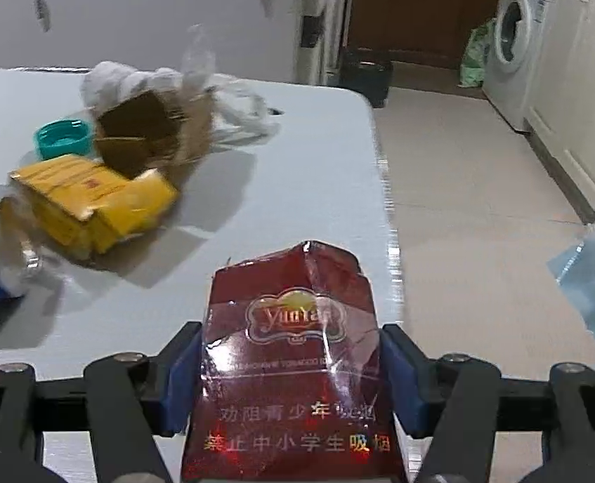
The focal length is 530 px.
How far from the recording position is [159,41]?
1.066 m

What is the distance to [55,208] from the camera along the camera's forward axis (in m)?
0.296

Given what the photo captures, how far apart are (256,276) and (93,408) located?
0.235 feet

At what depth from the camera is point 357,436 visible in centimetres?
11.0

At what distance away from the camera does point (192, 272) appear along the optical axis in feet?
1.002

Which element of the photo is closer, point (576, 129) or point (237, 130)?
point (237, 130)

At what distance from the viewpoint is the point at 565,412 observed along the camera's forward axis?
0.264 ft

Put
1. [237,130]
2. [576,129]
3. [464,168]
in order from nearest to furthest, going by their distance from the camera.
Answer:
[237,130] → [576,129] → [464,168]

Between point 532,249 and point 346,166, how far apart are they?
148.0 cm

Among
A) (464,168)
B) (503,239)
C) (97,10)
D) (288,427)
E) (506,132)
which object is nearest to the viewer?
(288,427)

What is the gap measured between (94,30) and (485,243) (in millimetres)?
1352

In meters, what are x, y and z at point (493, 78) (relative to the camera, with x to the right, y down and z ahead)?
(1.131, -0.927, 2.766)

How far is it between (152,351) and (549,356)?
1.303 metres

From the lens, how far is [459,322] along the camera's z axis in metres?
1.379

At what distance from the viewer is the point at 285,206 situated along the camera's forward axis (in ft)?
1.224

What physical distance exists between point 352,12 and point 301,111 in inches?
109.02

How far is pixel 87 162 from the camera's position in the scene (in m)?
0.332

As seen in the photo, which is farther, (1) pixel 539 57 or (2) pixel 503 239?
(1) pixel 539 57

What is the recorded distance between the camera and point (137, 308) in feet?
0.912

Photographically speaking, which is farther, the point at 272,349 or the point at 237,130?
the point at 237,130

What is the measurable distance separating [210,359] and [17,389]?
53 millimetres

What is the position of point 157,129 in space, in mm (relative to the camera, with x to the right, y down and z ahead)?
(-102, -81, 368)

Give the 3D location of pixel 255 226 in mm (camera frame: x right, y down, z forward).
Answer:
(-28, -10, 348)
